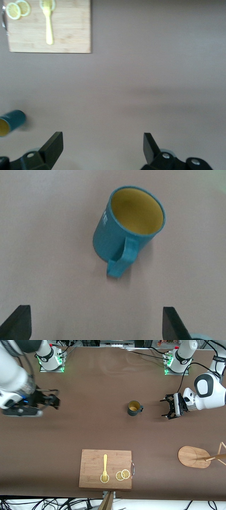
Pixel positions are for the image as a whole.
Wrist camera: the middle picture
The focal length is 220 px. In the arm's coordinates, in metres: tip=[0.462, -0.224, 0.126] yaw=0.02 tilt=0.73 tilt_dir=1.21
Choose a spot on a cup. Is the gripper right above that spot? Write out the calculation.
Cup: pixel (124, 229)
Going straight down, the gripper lands at: (70, 334)
Offset right in the picture ≈ 0.043 m
Offset up in the picture ≈ 0.104 m
Picture right, in the arm's axes = (cos(yaw), sin(yaw)) = (cos(0.02), sin(0.02)) = (1.000, 0.020)
Picture up, in the arm's axes = (-sin(yaw), cos(yaw)) = (-0.020, 1.000)
Move = offset right * picture right + offset up * picture up = 0.043 * (1.000, 0.020) + 0.104 * (-0.020, 1.000) = (0.041, 0.105) m
New position = tip + move = (0.462, -0.224) + (0.041, 0.105) = (0.503, -0.119) m
Distance to move = sqrt(0.041^2 + 0.105^2) = 0.113 m
Lined up (within 0.02 m)? 0.113 >= 0.02, so no
